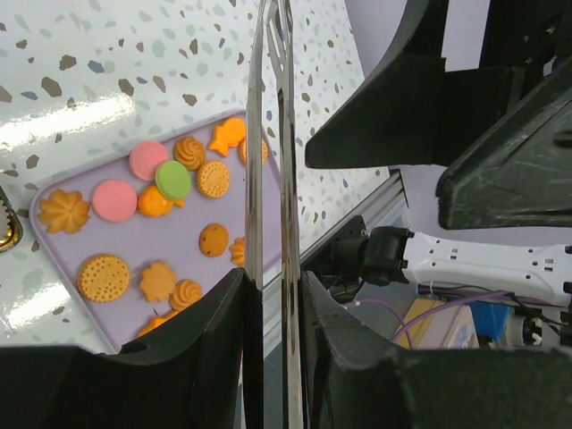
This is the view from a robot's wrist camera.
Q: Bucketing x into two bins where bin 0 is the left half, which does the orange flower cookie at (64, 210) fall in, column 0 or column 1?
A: column 0
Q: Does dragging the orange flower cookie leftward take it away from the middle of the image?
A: yes
